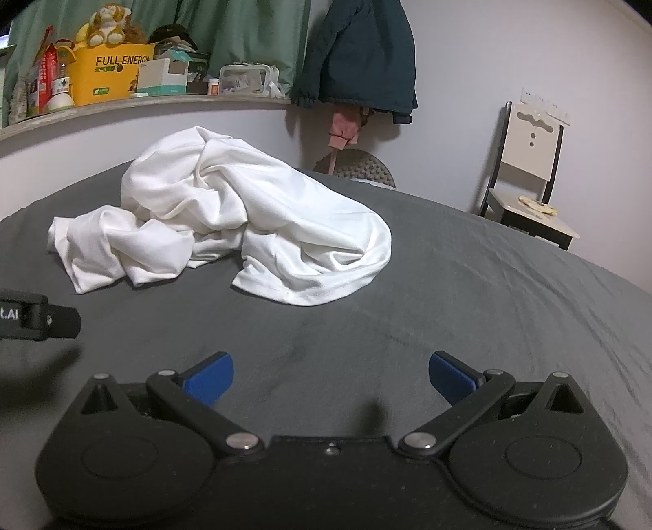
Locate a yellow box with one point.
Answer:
(109,73)

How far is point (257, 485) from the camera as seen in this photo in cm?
4.3

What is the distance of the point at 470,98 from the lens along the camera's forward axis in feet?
4.229

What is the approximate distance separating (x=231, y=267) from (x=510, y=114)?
5.412ft

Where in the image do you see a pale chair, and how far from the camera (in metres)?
(529,171), 1.303 metres

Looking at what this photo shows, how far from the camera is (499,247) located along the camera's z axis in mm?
446

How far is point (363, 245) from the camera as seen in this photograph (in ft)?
0.993

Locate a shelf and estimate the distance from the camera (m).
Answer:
(162, 100), 0.562 m

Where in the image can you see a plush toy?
(106,22)

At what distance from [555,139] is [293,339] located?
1.790 meters

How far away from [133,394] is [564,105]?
6.523 ft

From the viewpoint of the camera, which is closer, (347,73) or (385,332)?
(385,332)

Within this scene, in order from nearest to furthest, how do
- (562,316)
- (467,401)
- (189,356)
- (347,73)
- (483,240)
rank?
(467,401) → (189,356) → (562,316) → (483,240) → (347,73)

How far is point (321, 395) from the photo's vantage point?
0.612ft

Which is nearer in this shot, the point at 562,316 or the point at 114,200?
the point at 562,316

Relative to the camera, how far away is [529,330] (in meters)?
0.274

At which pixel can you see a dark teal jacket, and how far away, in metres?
(359, 56), 1.020 metres

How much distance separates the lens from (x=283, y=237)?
0.283 metres

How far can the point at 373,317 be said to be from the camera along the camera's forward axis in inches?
10.18

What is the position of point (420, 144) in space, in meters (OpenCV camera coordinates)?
(0.496, -0.774, 1.518)

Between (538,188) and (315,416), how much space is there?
70.06 inches

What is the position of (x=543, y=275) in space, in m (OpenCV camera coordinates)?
(0.330, -0.011, 0.389)
